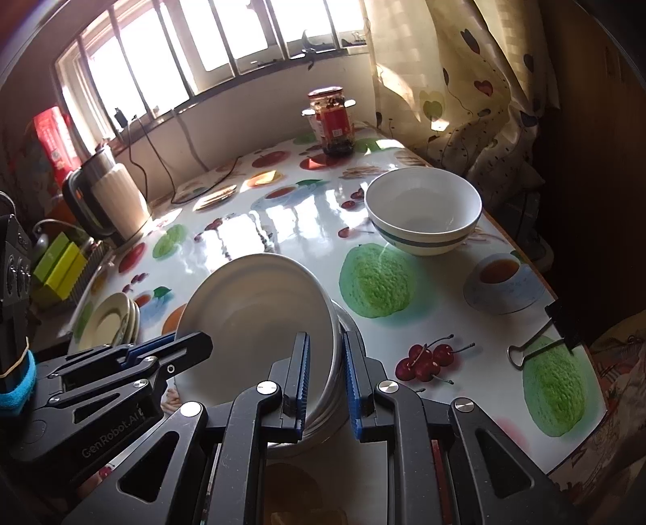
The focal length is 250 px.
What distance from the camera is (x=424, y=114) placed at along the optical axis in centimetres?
43.0

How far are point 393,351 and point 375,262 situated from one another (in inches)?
3.77

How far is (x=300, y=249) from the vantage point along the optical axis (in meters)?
0.29

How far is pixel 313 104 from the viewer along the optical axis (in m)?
0.37

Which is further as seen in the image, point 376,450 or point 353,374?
point 376,450

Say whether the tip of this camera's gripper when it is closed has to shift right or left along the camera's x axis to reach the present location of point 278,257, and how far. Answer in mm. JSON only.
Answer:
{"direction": "left", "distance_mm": 27}

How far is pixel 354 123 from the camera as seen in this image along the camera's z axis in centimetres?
57.7

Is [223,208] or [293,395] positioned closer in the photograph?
[293,395]

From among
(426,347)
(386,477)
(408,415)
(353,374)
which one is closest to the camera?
(408,415)

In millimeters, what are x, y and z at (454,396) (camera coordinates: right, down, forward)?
(95, 88, 146)

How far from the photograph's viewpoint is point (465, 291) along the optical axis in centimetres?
19.8

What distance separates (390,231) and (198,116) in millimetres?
653

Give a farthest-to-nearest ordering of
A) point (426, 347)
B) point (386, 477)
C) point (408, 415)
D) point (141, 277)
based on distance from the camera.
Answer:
point (141, 277) > point (426, 347) > point (386, 477) > point (408, 415)

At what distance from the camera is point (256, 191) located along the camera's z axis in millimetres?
421

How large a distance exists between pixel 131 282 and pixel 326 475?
1.382 ft

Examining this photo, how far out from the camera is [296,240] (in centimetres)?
29.8

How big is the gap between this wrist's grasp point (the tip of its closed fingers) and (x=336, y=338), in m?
0.03

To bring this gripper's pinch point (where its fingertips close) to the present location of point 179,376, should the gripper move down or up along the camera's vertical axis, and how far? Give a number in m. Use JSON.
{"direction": "down", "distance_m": 0.027}

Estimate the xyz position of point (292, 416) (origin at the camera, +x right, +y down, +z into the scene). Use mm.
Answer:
(-10, 45, 69)

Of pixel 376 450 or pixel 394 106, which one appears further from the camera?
pixel 394 106

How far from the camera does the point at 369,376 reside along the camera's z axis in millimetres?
85

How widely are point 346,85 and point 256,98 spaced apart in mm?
244

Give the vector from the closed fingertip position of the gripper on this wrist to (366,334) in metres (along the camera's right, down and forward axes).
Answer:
(0.035, 0.013, 0.070)

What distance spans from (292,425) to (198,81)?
2.658ft

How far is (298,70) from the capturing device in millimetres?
483

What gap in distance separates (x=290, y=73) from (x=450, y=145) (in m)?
0.44

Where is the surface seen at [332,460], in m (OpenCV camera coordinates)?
(0.007, 0.130, 0.138)
